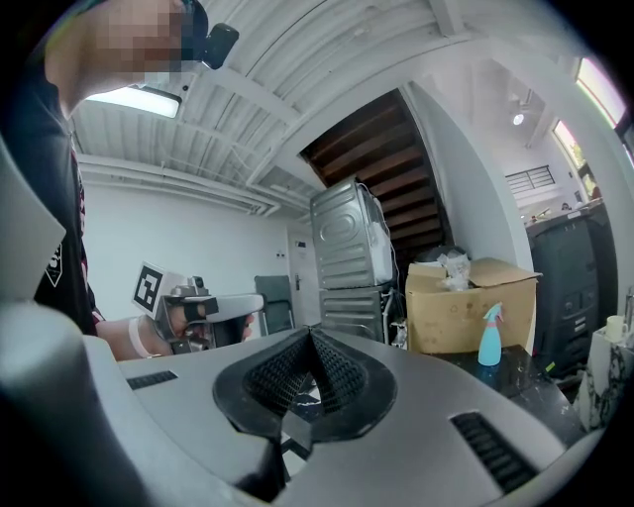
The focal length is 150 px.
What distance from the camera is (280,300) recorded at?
232.0 cm

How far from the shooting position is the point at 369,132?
136.2 cm

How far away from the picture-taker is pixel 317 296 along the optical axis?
3184mm

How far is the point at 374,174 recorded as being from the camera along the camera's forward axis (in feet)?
5.52

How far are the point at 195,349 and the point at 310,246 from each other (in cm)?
331.1

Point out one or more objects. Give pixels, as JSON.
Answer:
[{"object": "spray bottle", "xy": [490, 338]}]

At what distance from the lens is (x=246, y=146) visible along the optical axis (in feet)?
5.13

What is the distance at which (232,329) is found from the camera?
187 mm

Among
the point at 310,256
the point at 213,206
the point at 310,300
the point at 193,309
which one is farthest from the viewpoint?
the point at 310,256

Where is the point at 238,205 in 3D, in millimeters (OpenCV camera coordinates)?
(-1310, -800, 2283)

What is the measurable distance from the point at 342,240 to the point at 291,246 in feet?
6.69

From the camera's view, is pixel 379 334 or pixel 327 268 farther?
pixel 327 268

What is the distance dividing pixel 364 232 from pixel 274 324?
189.9cm

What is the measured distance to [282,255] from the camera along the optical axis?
282.7 cm

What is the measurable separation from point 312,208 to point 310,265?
2.05m

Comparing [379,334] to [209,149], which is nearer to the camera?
[379,334]

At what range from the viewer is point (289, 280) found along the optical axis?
2749 millimetres

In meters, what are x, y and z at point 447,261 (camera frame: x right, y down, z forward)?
(0.608, 0.041, 0.566)
